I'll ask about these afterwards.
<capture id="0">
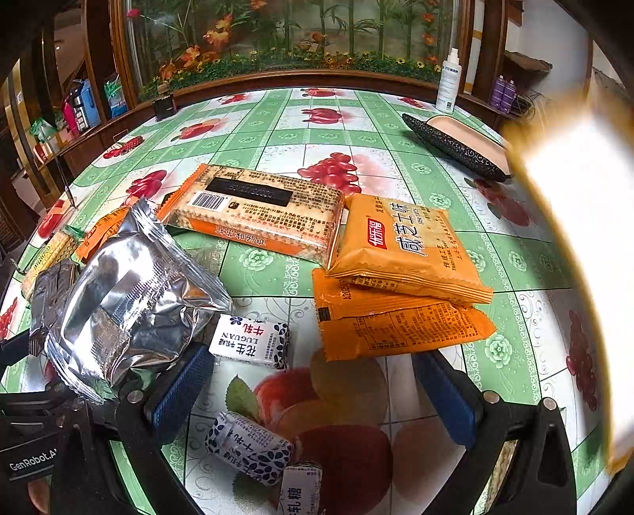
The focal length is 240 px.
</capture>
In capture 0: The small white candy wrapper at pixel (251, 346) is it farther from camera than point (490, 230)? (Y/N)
N
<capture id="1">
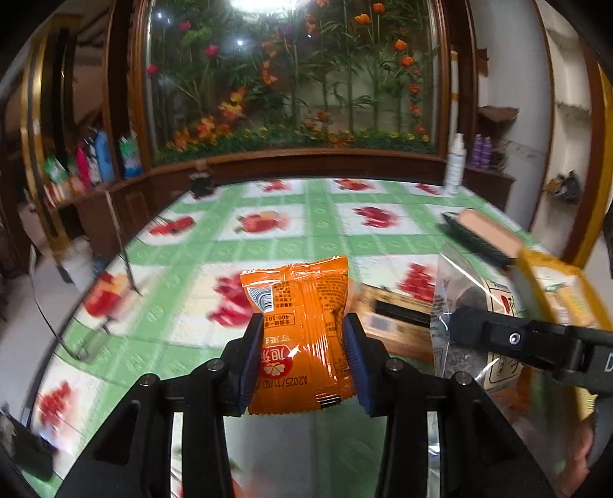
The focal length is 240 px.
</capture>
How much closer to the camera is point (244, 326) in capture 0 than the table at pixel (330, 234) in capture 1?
0.256 metres
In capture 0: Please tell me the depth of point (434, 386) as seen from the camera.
0.085 metres
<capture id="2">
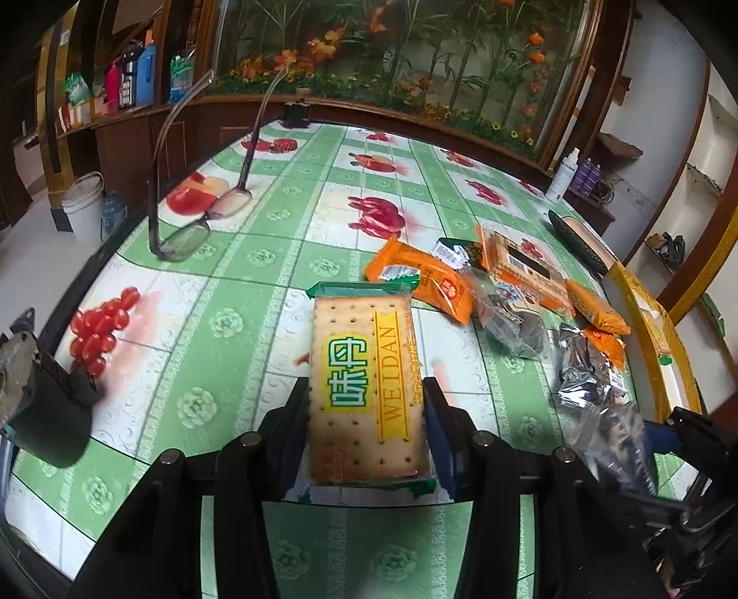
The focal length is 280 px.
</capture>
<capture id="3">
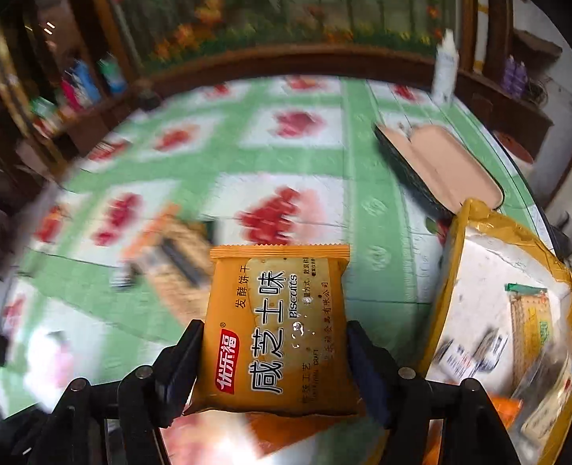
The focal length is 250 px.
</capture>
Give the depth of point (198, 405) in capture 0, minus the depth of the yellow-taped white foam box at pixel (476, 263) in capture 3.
-0.073 metres
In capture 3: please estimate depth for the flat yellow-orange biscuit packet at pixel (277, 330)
0.104 metres
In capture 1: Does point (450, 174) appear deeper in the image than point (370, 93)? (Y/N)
N
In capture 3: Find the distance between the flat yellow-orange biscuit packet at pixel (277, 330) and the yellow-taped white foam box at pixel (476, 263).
0.189 metres
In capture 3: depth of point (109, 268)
0.217 metres
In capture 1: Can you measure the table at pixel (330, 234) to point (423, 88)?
1.394 metres
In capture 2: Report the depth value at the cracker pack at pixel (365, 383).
0.112 metres
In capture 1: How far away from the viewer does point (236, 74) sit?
0.931 metres
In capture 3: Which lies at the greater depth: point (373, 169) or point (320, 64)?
point (320, 64)
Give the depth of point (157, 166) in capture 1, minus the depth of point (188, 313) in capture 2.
0.976 metres
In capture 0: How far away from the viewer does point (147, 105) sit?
0.851 metres
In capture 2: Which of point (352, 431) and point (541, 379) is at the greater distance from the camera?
point (541, 379)
